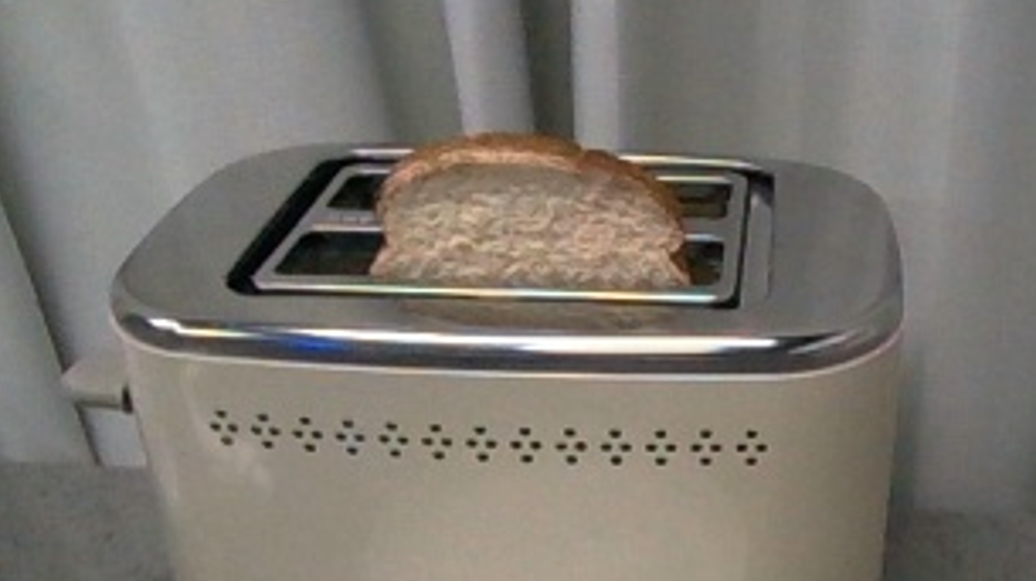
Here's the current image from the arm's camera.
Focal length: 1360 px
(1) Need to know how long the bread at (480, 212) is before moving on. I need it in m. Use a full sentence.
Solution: The estimated length of the bread at (480, 212) is 0.090 metres.
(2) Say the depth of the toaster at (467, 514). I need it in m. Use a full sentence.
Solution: The scene depth at the toaster at (467, 514) is 0.419 metres.
